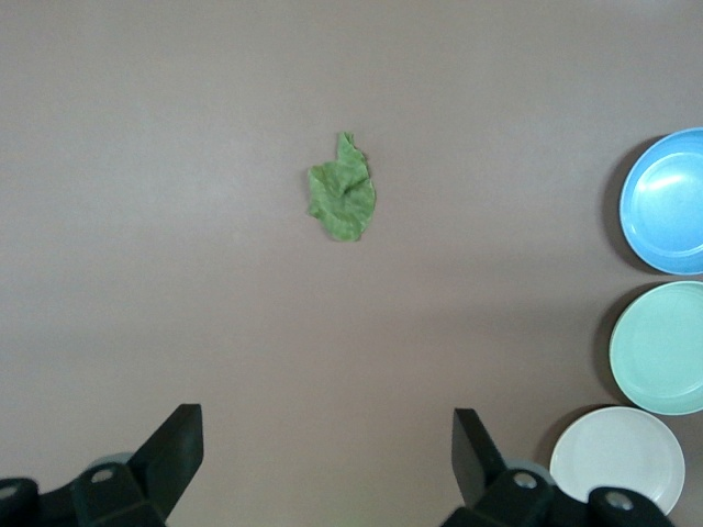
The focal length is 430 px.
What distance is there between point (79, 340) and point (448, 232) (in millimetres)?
566

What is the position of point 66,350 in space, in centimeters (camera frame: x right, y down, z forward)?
(-43.1, 12.3, 63.0)

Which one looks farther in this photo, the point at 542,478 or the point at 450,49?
the point at 450,49

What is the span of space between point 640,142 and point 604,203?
0.315 ft

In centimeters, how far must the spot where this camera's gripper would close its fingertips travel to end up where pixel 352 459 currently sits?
53.9

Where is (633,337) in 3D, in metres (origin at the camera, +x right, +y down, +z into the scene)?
(0.406, 0.101, 0.616)

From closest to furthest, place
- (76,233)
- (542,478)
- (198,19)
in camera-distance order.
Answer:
1. (542,478)
2. (198,19)
3. (76,233)

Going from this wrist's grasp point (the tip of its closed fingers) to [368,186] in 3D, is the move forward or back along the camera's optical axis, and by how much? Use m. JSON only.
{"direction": "forward", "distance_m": 0.427}

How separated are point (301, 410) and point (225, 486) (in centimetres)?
17.6

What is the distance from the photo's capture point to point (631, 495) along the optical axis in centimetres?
9.6

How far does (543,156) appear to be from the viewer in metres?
0.590

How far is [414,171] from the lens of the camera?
59.4 centimetres

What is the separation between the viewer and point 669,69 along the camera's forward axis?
0.576 m

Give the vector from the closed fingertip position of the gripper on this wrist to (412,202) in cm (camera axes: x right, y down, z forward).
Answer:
(9.1, -15.5, 43.5)

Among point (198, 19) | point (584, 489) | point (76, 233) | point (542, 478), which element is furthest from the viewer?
point (584, 489)

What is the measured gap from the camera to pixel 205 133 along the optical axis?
1.926 ft

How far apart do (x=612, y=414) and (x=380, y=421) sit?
13.72 inches

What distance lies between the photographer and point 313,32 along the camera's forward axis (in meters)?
0.570

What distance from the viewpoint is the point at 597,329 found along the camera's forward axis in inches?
24.53

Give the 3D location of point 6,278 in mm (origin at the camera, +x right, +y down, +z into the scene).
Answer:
(-508, 15, 615)

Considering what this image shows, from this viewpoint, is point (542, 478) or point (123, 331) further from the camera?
point (123, 331)

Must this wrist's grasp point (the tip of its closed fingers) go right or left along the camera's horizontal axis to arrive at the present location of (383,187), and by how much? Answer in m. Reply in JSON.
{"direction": "right", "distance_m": 0.051}

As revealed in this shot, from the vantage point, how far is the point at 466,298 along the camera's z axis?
2.025ft

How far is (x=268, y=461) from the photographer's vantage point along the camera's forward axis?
653 millimetres

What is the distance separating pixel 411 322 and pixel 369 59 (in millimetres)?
370

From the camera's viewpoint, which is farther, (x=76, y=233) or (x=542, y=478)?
(x=76, y=233)

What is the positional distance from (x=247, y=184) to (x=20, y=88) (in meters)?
0.335
